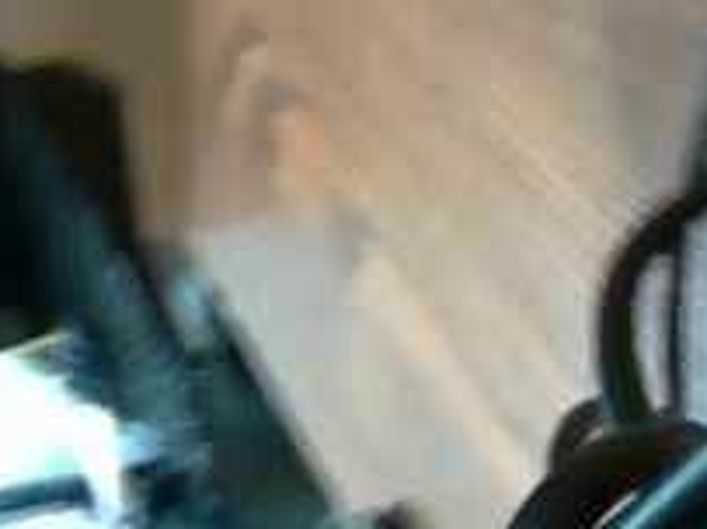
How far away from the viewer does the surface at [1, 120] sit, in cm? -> roughly 21.4 centimeters
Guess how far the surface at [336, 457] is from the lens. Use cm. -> roughly 61.4 centimeters
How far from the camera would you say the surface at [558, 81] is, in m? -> roughly 0.355 meters
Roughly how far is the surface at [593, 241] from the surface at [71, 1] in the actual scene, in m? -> roughly 0.511 meters
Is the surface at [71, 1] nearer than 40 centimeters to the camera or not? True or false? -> false
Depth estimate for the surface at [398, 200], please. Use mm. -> roughly 485 millimeters
